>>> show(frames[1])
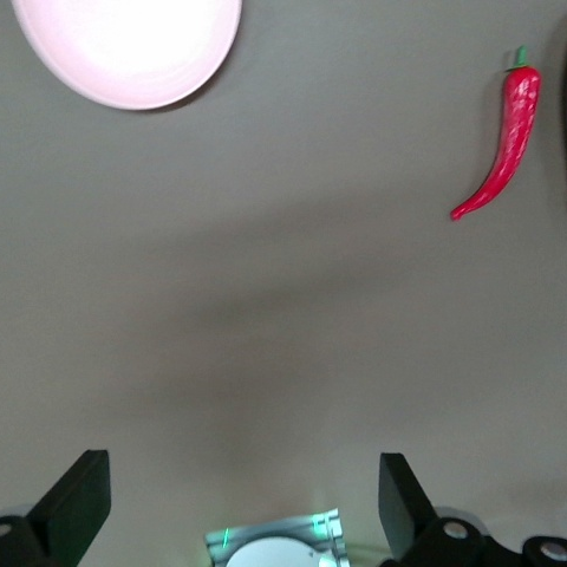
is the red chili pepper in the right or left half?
right
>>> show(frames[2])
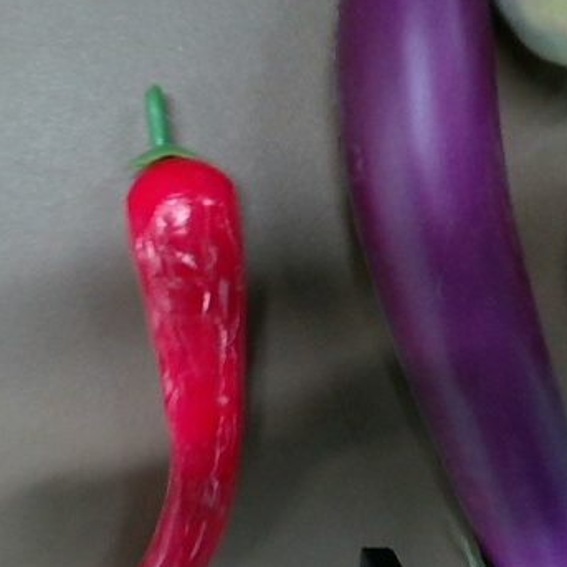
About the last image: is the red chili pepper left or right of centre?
left
